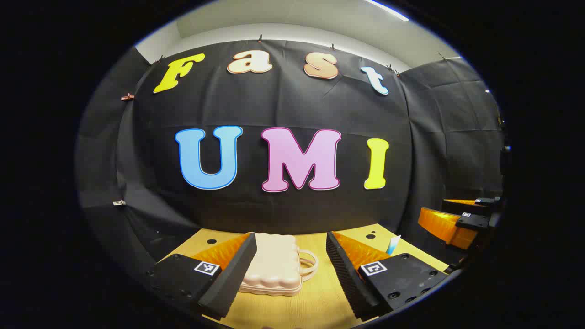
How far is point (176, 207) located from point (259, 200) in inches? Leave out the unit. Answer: 20.2
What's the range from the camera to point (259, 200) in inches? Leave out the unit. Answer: 25.9
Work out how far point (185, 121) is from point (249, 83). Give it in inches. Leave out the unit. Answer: 15.5
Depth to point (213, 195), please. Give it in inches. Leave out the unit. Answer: 24.8
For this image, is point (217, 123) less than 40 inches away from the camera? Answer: yes
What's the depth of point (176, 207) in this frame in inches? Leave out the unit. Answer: 24.2
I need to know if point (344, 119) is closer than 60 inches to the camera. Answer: yes
